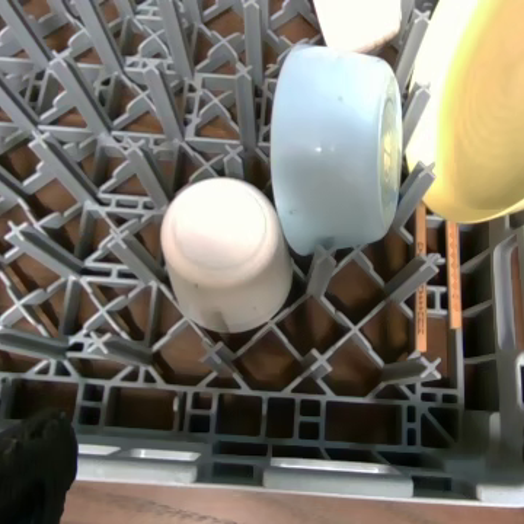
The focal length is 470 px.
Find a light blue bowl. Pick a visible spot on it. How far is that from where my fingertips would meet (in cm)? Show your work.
Where the fingertips would meet: pixel (290, 430), depth ~ 9.5 cm
Light blue bowl: pixel (338, 101), depth ~ 22.3 cm
Ahead = object depth - fingertip depth = 22.3 - 9.5 = 12.8 cm
Right of the fingertips ~ 2.2 cm
Down from the fingertips ~ -11.0 cm
Straight-line distance = sqrt(ahead**2 + right**2 + down**2) = sqrt(12.8**2 + 2.2**2 + (-11.0)**2) = 17.0 cm
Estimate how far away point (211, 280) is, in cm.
22.4
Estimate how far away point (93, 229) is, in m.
0.334
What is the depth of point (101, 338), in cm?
30.3
